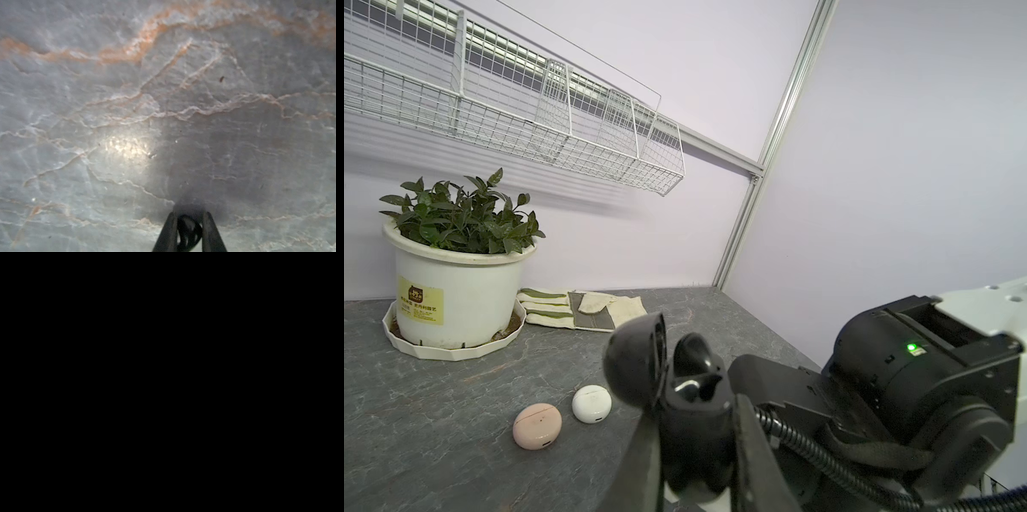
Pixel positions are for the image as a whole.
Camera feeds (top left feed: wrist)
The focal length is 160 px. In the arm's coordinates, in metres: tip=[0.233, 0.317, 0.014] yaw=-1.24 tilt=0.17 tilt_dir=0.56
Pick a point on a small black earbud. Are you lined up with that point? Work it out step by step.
Small black earbud: at (188, 236)
Where the gripper would land: (186, 221)
Gap right in the image ~ 0.000 m
Gap up in the image ~ -0.009 m
Image right, in the arm's axes = (cos(yaw), sin(yaw)) = (cos(-1.24), sin(-1.24)) = (0.325, -0.946)
Image up, in the arm's axes = (-sin(yaw), cos(yaw)) = (0.946, 0.325)
Move = gap right * image right + gap up * image up = 0.000 * (0.325, -0.946) + (-0.009) * (0.946, 0.325) = (-0.009, -0.003) m
New position = tip + move = (0.233, 0.317) + (-0.009, -0.003) = (0.224, 0.314) m
Length of the move = sqrt((-0.009)**2 + (-0.003)**2) = 0.009 m
Lined up (within 0.02 m)? 0.009 < 0.02, so yes
